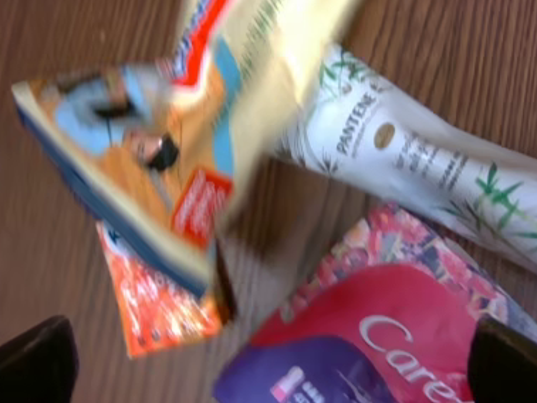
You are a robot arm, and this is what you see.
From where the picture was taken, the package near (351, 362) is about 18.2 cm away.
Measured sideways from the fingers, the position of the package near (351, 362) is 3.2 cm right.
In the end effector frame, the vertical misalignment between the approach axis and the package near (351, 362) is 7.2 cm down.
